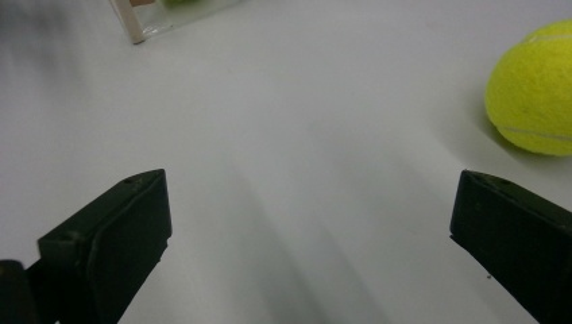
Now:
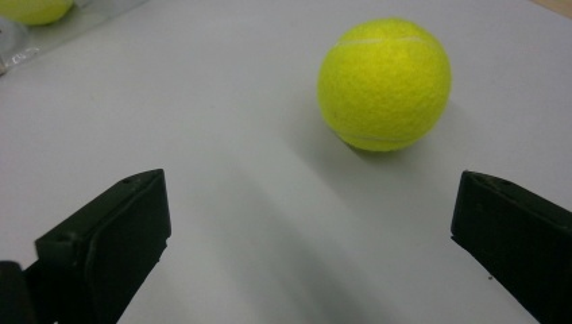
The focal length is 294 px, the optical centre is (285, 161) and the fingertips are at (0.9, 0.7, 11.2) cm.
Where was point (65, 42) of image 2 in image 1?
[199, 18]
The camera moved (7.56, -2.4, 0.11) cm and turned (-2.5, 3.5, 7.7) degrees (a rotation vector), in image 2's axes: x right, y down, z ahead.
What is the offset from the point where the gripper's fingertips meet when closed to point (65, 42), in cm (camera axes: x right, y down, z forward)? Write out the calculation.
Same point in image 1: (199, 18)
Lens distortion: small
Corrected for the turn = (199, 18) rotated by (2.5, -3.5, -7.7) degrees = (157, 13)
Parallax in x = 157 − 65 = 92 px
Pixels from centre = 157 − 285 = -128 px
Depth = (focal length × move right − pixels from centre × move ahead) / parallax = (294 × 7.56 − (-128) × 0.11) / 92 = (2222.64 − (-14.08)) / 92 = 2236.72 / 92 = 24.3 cm
Right of the camera ≈ -18.4 cm
Down from the camera ≈ -9.9 cm
Offset = (right, down, depth) − fingertips = (-18.4, -9.9, 24.3) − (0.9, 0.7, 11.2) = (-19.3, -10.6, 13.1) cm
Between the fingers? no
